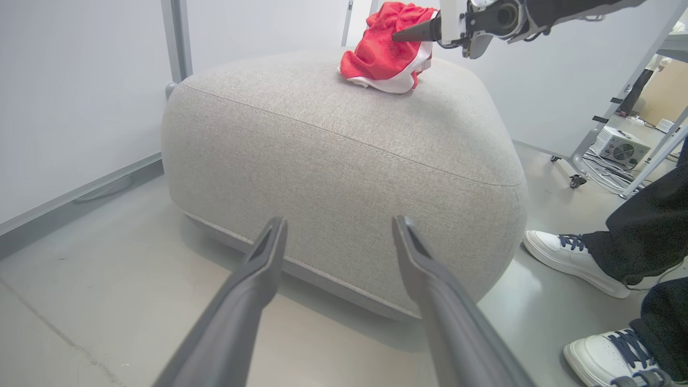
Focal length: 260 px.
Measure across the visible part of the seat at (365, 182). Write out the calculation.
True span ≈ 51.6 cm
Endpoints: (161, 156), (527, 203)
Span in the image = √((527 - 161)² + (203 - 156)²) = 369 px
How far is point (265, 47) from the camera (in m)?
0.91
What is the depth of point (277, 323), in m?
0.43
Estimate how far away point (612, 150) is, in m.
1.49
